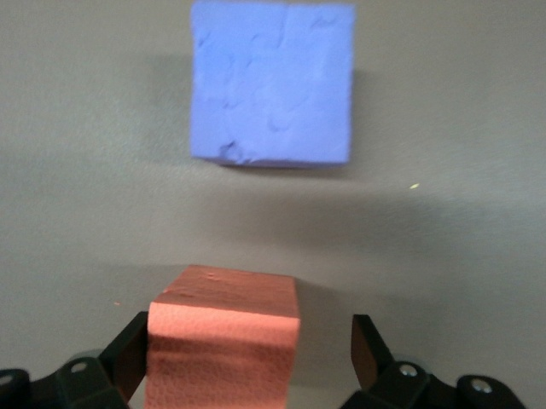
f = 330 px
1. So how far is point (68, 199) from the purple cube @ (271, 81) in centimeters? Tell me briefly.
A straight line from point (68, 199) to the purple cube @ (271, 81) would be 13.9 centimetres long.
2. Report the point-to-point distance between point (29, 351) and the orange block @ (224, 342). Give it in centimeters. Tell me briefly.
A straight line from point (29, 351) to the orange block @ (224, 342) would be 14.5 centimetres long.
3. Estimate depth: the orange block @ (224, 342). Give it in centimeters. Tell me briefly.
From the lens, the orange block @ (224, 342) is about 13.0 centimetres away.
